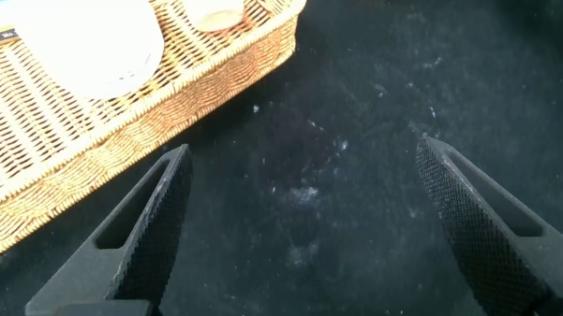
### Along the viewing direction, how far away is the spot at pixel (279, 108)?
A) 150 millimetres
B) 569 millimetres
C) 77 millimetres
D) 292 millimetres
D

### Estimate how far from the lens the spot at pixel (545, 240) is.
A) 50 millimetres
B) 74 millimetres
B

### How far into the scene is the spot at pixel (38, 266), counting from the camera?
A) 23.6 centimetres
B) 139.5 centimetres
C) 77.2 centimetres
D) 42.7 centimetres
A

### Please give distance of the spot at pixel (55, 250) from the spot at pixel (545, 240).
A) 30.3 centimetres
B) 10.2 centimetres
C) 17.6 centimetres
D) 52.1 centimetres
A

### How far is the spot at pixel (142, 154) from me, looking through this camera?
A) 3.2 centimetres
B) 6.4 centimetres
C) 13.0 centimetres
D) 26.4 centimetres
D

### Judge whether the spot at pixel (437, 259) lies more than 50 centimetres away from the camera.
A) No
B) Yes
A

